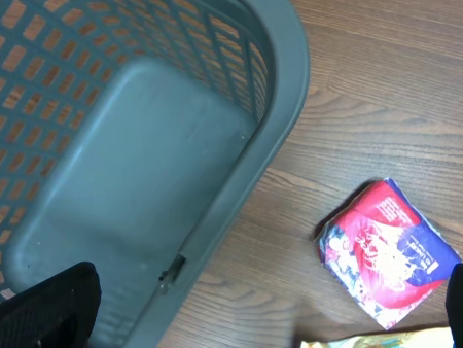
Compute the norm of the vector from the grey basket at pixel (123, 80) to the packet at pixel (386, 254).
15.9 inches
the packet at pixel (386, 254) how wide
4.8 inches
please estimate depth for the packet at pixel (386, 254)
14.8 inches
